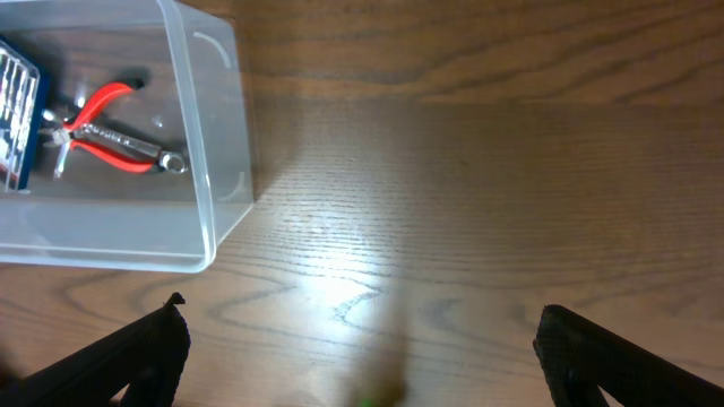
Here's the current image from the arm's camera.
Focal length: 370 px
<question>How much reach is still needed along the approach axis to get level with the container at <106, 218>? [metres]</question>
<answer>0.238 m.</answer>
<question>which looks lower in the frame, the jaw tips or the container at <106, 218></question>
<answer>The jaw tips.</answer>
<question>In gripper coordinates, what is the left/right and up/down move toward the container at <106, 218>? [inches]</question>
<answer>Left 9.6 in and down 3.5 in.</answer>
